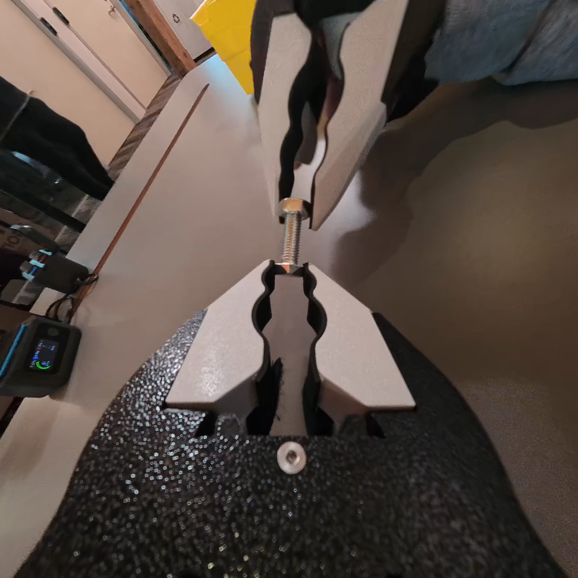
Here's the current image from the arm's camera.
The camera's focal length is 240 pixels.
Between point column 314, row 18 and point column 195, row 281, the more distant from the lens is point column 195, row 281.
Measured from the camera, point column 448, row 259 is 0.141 m away.
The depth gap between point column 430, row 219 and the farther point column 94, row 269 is 0.216 m.
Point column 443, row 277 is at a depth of 0.138 m.
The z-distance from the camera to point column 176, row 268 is 0.269 m.
